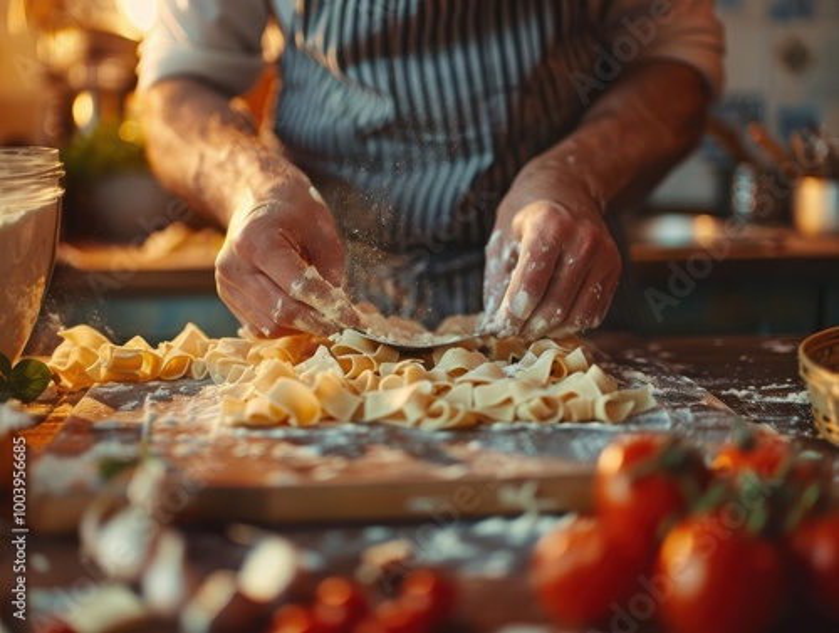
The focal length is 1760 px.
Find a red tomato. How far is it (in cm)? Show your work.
Location: (646, 487)
Edges: (609, 538), (682, 442)
Size in pixels = sqrt((682 - 609)^2 + (538 - 442)^2) = 121 px
Actual size ≈ 5.7 cm
Distance = focal length * actual size / size in pixels = 1760 * 5.7 / 121 = 82.9 cm
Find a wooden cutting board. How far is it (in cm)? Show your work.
Location: (343, 457)
Edges: (36, 467), (725, 432)
Size in pixels = sqrt((725 - 36)^2 + (467 - 432)^2) = 690 px
Actual size ≈ 37.6 cm
Distance = focal length * actual size / size in pixels = 1760 * 37.6 / 690 = 95.9 cm
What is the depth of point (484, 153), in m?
1.372
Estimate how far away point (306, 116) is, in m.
1.399
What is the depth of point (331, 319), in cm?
117.0
